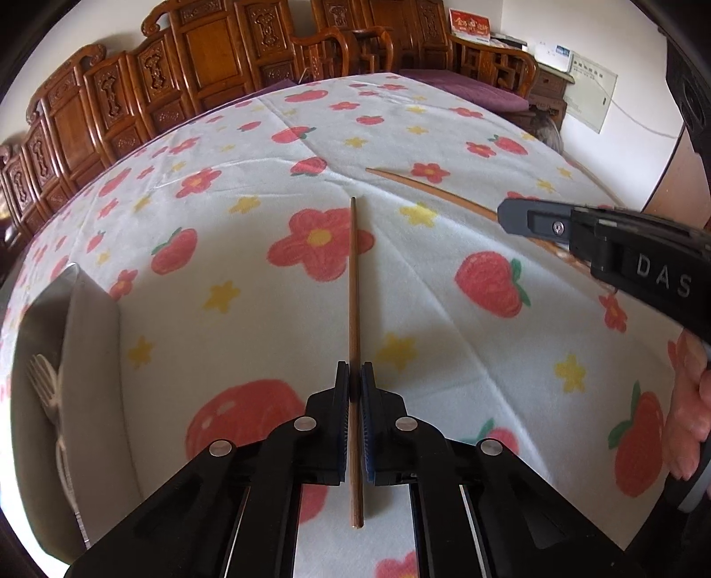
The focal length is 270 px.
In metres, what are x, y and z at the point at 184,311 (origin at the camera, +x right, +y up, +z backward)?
(-0.112, -0.005, -0.155)

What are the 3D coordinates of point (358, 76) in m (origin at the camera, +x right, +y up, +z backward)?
(0.007, 0.500, -0.452)

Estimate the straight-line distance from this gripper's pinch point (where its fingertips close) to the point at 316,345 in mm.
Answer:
25

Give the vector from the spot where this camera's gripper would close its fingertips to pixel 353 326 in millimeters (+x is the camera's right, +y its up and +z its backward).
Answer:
(-1, 23, -12)

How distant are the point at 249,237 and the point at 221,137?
25.2cm

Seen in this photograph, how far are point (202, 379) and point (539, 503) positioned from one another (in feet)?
0.519

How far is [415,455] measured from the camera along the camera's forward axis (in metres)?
0.067

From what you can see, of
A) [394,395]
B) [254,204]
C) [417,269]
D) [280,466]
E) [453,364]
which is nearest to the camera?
[280,466]

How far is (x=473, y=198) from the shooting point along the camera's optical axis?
197 mm

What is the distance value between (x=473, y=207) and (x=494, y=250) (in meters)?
0.045

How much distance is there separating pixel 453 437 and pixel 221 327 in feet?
0.454

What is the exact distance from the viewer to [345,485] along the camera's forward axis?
4.04 inches

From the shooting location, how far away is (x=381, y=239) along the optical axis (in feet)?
0.577

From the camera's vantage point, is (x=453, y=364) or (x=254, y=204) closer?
(x=453, y=364)

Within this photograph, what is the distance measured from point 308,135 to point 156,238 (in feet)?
0.658

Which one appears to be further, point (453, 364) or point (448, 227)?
point (448, 227)

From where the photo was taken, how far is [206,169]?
0.255m

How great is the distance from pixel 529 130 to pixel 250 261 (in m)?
1.230

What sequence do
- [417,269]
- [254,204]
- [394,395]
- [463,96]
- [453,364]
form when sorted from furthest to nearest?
[463,96], [254,204], [417,269], [453,364], [394,395]

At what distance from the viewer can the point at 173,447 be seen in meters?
0.109

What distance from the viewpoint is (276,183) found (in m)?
0.219

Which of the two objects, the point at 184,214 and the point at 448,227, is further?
the point at 184,214

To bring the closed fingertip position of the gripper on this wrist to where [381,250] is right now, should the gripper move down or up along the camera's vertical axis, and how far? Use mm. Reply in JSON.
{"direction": "up", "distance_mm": 68}

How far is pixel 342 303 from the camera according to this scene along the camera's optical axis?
0.497 ft

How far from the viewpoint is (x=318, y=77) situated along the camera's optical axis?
67.3 cm

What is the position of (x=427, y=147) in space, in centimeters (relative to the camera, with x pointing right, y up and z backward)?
(7.6, 16.2, -24.6)

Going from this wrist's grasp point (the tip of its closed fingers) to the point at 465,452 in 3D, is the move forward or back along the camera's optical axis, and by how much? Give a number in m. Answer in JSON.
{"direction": "back", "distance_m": 0.060}
